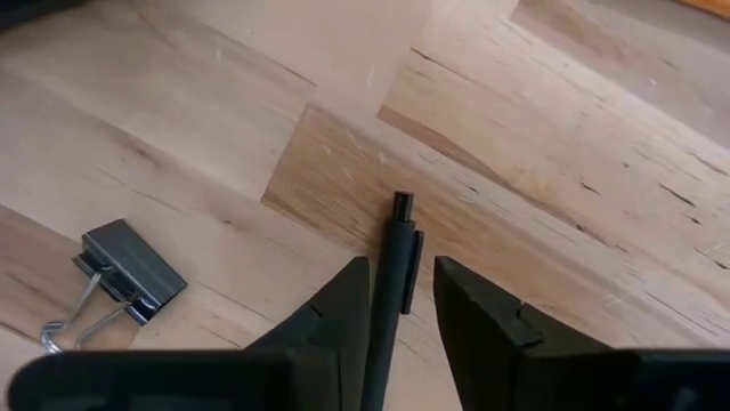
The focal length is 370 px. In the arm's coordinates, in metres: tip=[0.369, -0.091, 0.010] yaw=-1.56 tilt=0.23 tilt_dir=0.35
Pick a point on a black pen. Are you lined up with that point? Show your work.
Black pen: at (397, 263)
Spot straight below the gripper: (407, 257)
Gap right in the picture ≈ -0.003 m
Gap up in the picture ≈ -0.002 m
Picture right, in the arm's axes = (cos(yaw), sin(yaw)) = (cos(-1.56), sin(-1.56)) = (0.011, -1.000)
Picture up, in the arm's axes = (-sin(yaw), cos(yaw)) = (1.000, 0.011)
Move = gap right × picture right + gap up × picture up = -0.003 × (0.011, -1.000) + (-0.002) × (1.000, 0.011) = (-0.002, 0.003) m
Goal = tip + move = (0.369, -0.091) + (-0.002, 0.003) = (0.367, -0.088) m
Distance to move = √((-0.002)² + 0.003²) = 0.004 m
Lined up (within 0.02 m)? 0.004 < 0.02, so yes
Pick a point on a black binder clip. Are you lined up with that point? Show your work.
Black binder clip: at (120, 284)
Spot straight below the gripper: (407, 257)
Gap right in the picture ≈ -0.095 m
Gap up in the picture ≈ -0.009 m
Picture right, in the arm's axes = (cos(yaw), sin(yaw)) = (cos(-1.56), sin(-1.56)) = (0.011, -1.000)
Picture up, in the arm's axes = (-sin(yaw), cos(yaw)) = (1.000, 0.011)
Move = gap right × picture right + gap up × picture up = -0.095 × (0.011, -1.000) + (-0.009) × (1.000, 0.011) = (-0.010, 0.095) m
Goal = tip + move = (0.369, -0.091) + (-0.010, 0.095) = (0.359, 0.004) m
Distance to move = √((-0.010)² + 0.095²) = 0.096 m
Lined up (within 0.02 m)? 0.096 ≥ 0.02, so no
